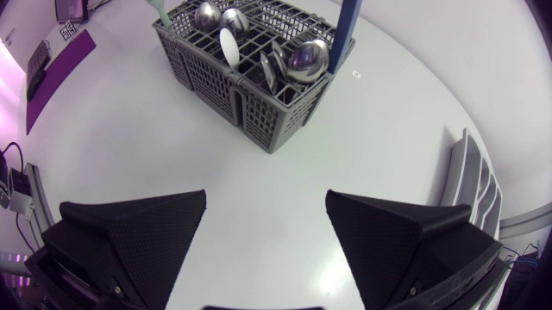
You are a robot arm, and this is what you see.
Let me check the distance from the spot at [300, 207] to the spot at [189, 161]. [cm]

Roughly 15.8 centimeters in a straight line.

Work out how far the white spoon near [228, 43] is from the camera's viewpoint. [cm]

About 14.1 centimeters.

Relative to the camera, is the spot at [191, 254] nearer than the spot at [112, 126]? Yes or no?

yes

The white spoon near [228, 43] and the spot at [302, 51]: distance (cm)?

I get 5.9 centimeters.

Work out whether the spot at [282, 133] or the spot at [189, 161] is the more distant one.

The spot at [189, 161] is further away.

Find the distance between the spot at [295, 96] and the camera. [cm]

Somewhere near 15.8 centimeters.

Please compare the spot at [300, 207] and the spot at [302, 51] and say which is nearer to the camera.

I'd say the spot at [302, 51].

